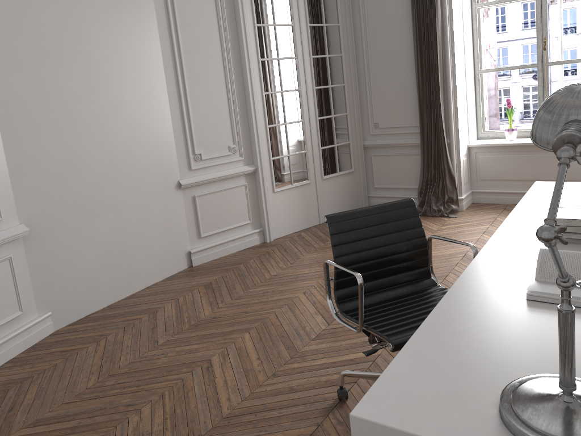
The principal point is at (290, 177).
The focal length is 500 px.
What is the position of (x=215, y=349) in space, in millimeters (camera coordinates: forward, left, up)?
(3060, 455, -1053)

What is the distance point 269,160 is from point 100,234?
6.16ft

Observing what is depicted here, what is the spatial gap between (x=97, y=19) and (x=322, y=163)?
2.76m

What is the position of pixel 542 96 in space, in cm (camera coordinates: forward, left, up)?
(549, -276, 88)

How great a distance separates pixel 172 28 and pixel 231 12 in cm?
67

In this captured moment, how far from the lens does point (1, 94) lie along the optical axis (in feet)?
10.7

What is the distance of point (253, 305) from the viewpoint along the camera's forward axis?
144 inches

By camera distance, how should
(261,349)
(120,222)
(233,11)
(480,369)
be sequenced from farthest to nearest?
(233,11), (120,222), (261,349), (480,369)

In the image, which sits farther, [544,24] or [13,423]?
[544,24]

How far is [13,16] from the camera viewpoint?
3.33 m

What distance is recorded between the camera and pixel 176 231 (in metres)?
4.53

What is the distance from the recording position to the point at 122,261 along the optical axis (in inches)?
159

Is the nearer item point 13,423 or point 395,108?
point 13,423

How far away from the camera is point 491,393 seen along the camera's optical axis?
118cm

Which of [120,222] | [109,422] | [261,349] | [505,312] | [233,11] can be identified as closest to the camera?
[505,312]

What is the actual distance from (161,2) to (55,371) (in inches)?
118

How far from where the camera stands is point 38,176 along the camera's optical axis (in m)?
3.48

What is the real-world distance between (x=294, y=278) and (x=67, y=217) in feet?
5.89

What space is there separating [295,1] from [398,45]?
1.26 meters

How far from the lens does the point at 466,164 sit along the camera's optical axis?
18.6 ft

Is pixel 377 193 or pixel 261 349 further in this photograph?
pixel 377 193

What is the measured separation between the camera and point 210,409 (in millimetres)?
2475

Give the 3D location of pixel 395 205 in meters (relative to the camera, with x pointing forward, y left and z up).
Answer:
(2.40, -0.50, -0.14)
